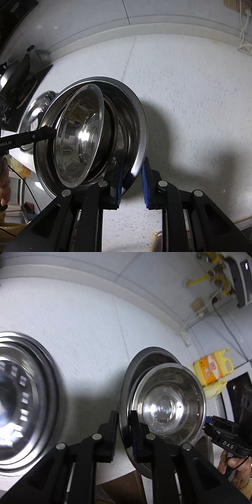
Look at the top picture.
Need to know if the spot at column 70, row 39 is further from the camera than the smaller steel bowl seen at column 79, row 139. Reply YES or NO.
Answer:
YES
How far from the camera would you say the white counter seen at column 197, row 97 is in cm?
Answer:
22.0
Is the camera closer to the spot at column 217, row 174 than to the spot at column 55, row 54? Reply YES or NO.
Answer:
YES
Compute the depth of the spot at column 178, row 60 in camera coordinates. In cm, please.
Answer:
28.4
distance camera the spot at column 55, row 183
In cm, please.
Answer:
14.3
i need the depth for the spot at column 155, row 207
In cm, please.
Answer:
6.1
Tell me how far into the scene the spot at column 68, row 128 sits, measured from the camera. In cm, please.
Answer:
17.9
